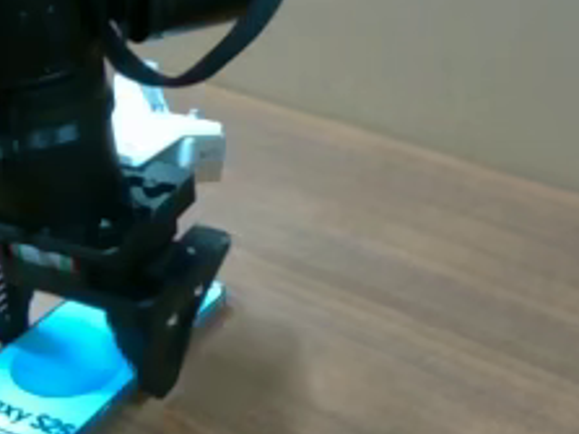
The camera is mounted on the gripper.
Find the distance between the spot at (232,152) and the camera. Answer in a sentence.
The spot at (232,152) appears at a camera distance of 64.5 cm.
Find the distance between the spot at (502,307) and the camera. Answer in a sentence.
The spot at (502,307) appears at a camera distance of 47.2 cm.
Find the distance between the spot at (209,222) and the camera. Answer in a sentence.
The spot at (209,222) appears at a camera distance of 54.3 cm.
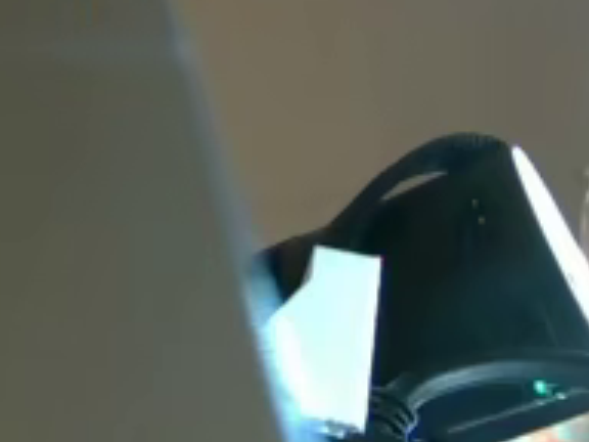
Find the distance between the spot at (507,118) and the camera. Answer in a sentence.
The spot at (507,118) appears at a camera distance of 102.3 cm.
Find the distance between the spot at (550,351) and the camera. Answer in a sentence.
The spot at (550,351) appears at a camera distance of 22.4 cm.
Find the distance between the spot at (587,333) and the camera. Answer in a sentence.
The spot at (587,333) appears at a camera distance of 22.4 cm.
